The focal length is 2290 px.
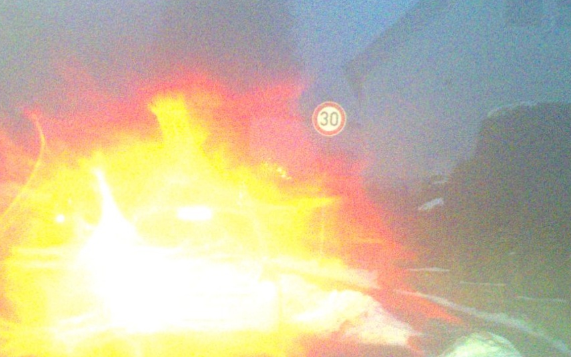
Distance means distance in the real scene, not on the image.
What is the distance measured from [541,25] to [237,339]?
37.1 m

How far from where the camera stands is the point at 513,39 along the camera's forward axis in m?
56.2

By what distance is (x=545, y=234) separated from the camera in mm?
24779

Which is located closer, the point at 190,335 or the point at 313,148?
the point at 190,335

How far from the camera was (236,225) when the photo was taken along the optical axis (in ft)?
65.9

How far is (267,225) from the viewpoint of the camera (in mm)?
20103

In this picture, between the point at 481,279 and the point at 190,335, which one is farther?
the point at 481,279

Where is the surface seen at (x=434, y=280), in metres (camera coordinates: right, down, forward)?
(2.10, 1.43, 32.13)

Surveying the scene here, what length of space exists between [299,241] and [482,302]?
9.00 metres

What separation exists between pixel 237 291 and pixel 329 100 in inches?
780

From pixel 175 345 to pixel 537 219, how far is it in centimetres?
813

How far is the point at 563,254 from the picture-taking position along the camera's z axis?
2421cm

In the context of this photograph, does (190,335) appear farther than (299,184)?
No

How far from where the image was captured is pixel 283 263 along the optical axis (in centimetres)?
2020

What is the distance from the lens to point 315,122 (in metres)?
39.7

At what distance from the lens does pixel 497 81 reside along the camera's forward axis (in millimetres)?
56146

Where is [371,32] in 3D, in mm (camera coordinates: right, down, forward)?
(1498, -2511, 39675)

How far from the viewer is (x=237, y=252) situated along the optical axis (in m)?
20.0

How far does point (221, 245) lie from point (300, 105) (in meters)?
19.9

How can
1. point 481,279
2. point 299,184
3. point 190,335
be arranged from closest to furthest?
point 190,335 < point 481,279 < point 299,184

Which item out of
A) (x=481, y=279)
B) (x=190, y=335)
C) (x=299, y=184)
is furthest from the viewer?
(x=299, y=184)

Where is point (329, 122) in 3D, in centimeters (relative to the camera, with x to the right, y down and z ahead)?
(76, -97, 3961)

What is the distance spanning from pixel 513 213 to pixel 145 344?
8.14 metres
